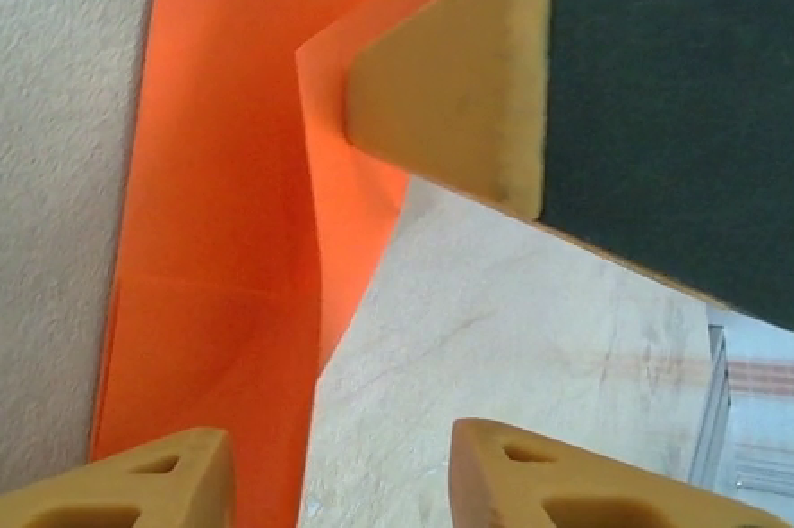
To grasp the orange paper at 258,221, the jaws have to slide left.
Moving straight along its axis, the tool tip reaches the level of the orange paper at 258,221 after 4 cm.
